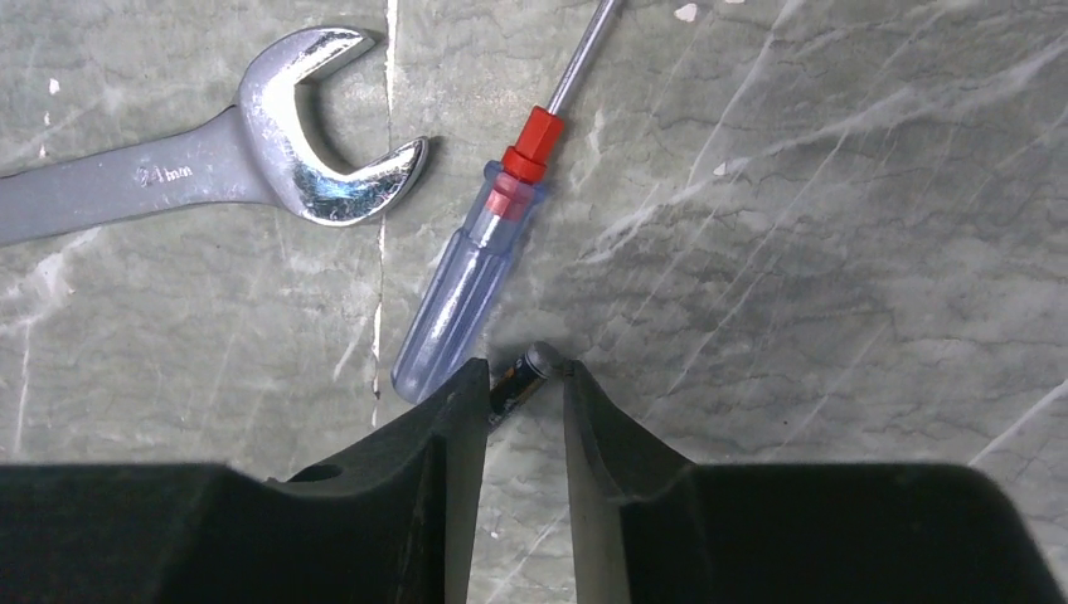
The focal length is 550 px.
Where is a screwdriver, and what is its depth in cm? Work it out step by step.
Location: (480, 252)
Endpoints: (483, 185), (532, 210)
Apparent size = √((532 − 483)² + (210 − 185)²) = 55 px
Real size ≈ 1.3 cm
Distance from the camera = focal length × real size / apparent size = 550 × 1.3 / 55 = 13.0 cm
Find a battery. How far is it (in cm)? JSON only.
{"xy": [535, 368], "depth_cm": 14.9}
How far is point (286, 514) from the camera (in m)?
0.04
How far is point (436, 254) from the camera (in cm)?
15.0
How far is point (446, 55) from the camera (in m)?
0.13
